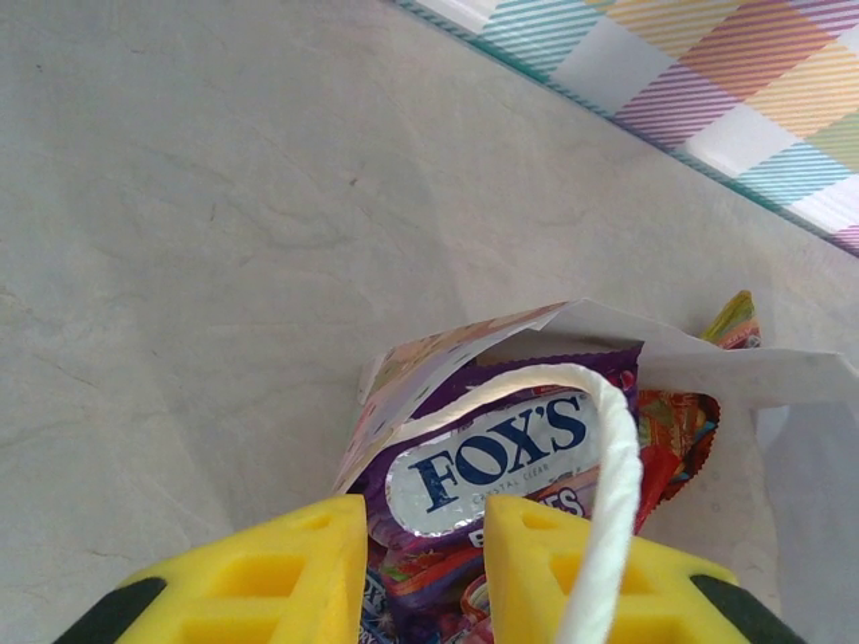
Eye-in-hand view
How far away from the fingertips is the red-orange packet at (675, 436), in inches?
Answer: Approximately 8.0 in
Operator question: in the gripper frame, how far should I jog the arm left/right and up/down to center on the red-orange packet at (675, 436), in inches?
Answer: Right 4.8 in and down 3.5 in
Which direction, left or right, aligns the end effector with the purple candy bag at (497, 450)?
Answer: Right
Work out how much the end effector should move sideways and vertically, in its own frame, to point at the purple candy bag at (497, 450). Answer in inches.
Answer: Right 1.2 in and down 2.6 in
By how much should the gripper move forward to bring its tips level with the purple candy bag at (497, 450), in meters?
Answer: Approximately 0.099 m
